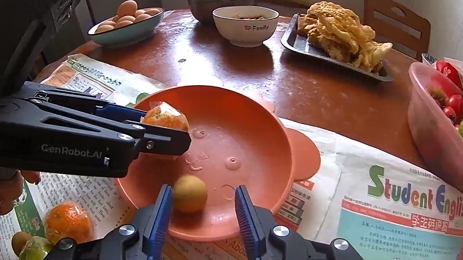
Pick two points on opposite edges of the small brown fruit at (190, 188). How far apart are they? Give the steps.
Physical span: about 2.6 cm
Endpoints: (190, 174), (190, 213)
Apparent span = 213 - 174 = 39 px
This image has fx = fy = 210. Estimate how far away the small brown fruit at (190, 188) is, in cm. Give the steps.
Depth = focal length * physical span / apparent span = 210 * 2.6 / 39 = 14.0 cm
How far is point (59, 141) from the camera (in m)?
0.066
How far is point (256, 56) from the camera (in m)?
0.301
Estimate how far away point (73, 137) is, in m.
0.069
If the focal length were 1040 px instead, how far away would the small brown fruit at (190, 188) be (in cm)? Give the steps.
Depth = focal length * physical span / apparent span = 1040 * 2.6 / 39 = 69.3 cm
